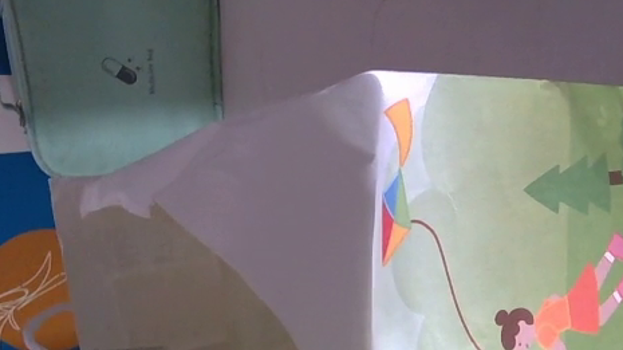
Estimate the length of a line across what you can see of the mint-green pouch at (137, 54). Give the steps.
Physical size ≈ 22.7 cm
Edges: (9, 59), (218, 52)
Size in pixels = √((218 - 9)² + (59 - 52)²) = 209 px
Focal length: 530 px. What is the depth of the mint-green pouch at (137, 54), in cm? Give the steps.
Depth = focal length × physical size / size in pixels = 530 × 22.7 / 209 = 57.6 cm
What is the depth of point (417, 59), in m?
0.390
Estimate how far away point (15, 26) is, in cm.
53.6
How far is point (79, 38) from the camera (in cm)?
57.2
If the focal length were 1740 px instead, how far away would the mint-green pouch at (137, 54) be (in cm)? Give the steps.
Depth = focal length × physical size / size in pixels = 1740 × 22.7 / 209 = 189.0 cm
